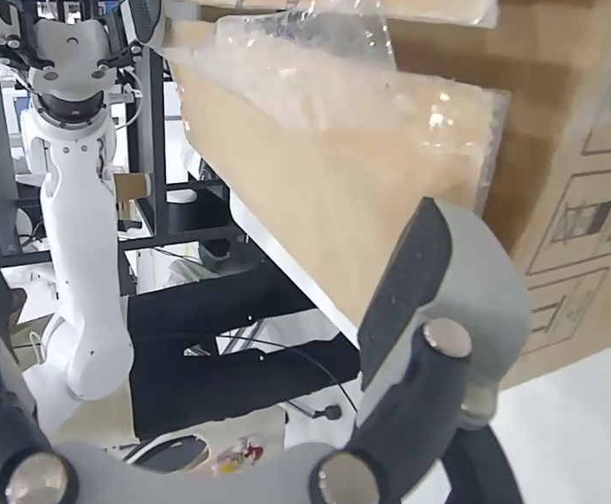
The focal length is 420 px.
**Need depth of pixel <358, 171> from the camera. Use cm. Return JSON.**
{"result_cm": 14.6}

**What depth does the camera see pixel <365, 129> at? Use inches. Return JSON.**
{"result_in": 5.5}

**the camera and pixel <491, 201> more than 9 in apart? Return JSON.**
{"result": false}

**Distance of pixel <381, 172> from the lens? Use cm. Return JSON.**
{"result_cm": 13.6}

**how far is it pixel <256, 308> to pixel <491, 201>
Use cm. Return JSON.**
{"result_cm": 109.7}

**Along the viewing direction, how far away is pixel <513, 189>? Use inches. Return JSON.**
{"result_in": 5.0}

